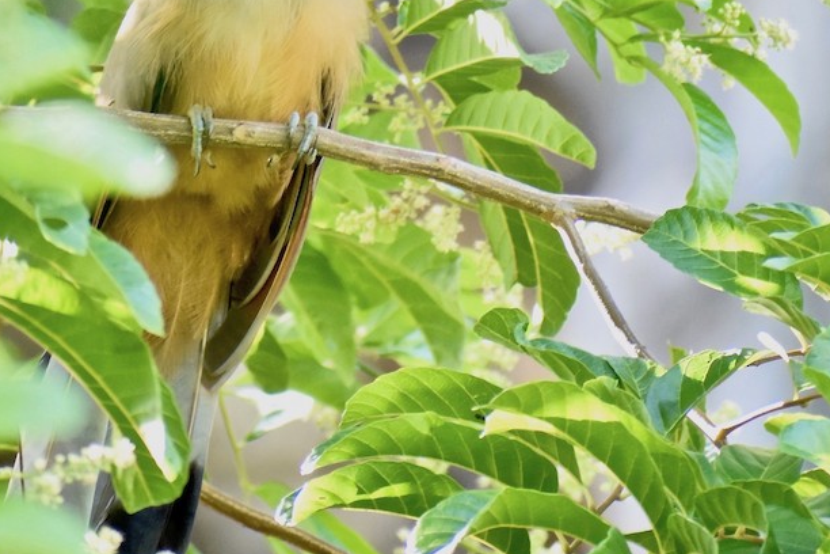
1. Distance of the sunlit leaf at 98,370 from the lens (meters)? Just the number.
0.804
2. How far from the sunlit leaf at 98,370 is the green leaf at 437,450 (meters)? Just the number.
0.121
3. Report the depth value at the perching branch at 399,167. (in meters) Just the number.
0.970
